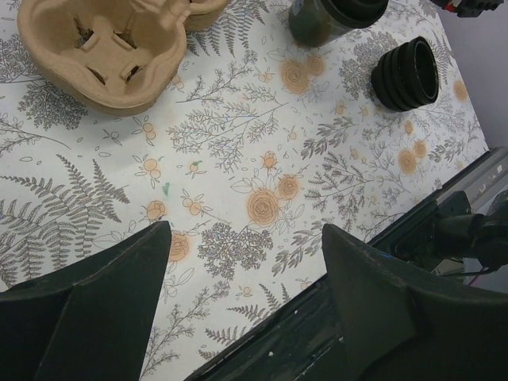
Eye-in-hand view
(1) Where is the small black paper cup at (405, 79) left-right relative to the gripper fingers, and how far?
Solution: Right: 20.6 cm
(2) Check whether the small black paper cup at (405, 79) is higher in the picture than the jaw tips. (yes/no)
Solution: Yes
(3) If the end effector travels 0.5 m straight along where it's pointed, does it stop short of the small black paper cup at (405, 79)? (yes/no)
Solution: No
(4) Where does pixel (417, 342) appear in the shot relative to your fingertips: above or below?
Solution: Below
